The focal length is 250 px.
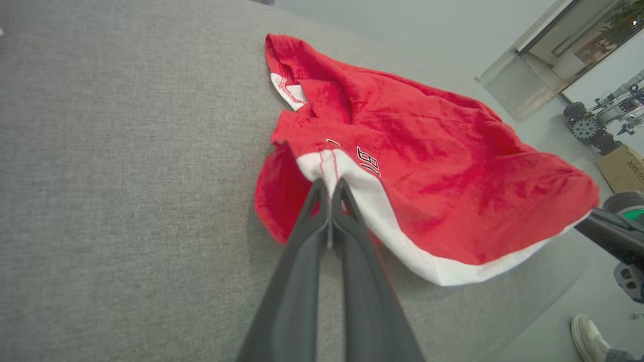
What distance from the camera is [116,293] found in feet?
0.370

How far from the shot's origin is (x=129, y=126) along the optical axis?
152mm

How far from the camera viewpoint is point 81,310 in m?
0.104

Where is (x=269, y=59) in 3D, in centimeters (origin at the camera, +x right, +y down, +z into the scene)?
(-5.2, -11.4, 24.4)

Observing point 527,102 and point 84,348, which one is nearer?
point 84,348

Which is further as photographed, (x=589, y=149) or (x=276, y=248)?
(x=589, y=149)

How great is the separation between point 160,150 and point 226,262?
0.082 metres

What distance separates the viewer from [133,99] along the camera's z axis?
0.162m

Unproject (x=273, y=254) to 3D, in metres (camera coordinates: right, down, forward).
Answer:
(-0.030, 0.051, 0.154)

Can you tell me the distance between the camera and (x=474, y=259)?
0.644 ft

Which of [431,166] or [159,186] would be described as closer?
[159,186]

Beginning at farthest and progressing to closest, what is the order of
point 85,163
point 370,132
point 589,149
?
point 589,149 > point 370,132 > point 85,163

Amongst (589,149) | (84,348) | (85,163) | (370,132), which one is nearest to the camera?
(84,348)

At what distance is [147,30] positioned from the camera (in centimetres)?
19.8

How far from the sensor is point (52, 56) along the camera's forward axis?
0.152m

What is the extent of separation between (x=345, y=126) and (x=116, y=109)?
0.549ft

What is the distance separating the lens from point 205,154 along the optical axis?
16.5cm

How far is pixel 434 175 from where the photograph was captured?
0.233 m

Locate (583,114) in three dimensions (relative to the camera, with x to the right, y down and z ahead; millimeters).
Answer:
(2626, -590, 2332)

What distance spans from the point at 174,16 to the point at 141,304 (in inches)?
9.45

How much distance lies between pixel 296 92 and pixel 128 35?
0.142 meters

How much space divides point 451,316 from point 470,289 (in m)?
0.037

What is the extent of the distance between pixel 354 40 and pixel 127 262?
1.244 ft
